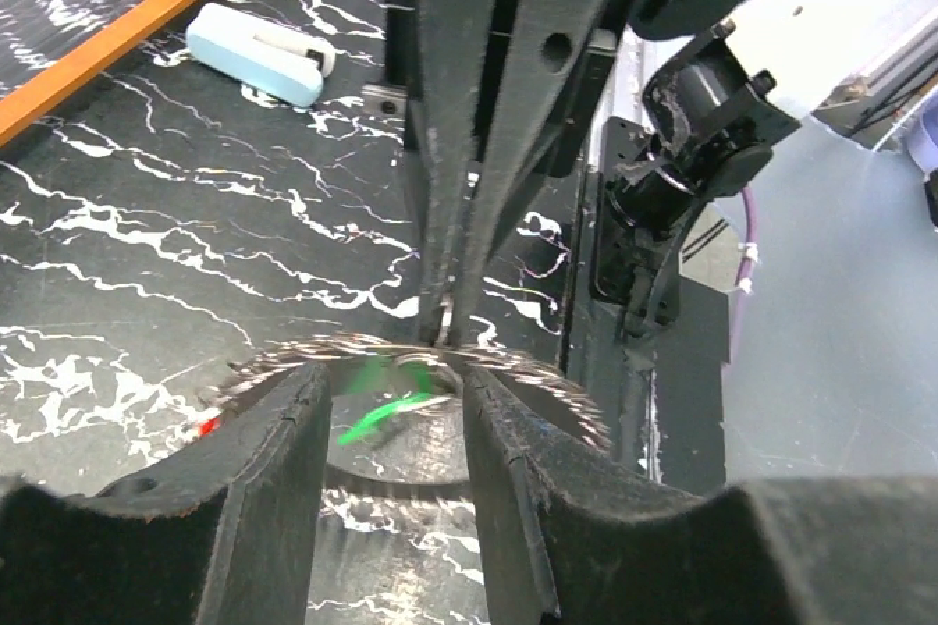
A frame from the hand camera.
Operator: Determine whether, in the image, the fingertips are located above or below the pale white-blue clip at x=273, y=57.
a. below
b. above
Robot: a
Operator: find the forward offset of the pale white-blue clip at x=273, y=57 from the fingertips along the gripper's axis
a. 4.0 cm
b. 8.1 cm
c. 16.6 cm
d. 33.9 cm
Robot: d
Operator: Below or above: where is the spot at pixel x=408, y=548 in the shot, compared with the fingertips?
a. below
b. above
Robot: a
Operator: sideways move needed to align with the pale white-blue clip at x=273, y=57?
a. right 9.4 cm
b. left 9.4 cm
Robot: b
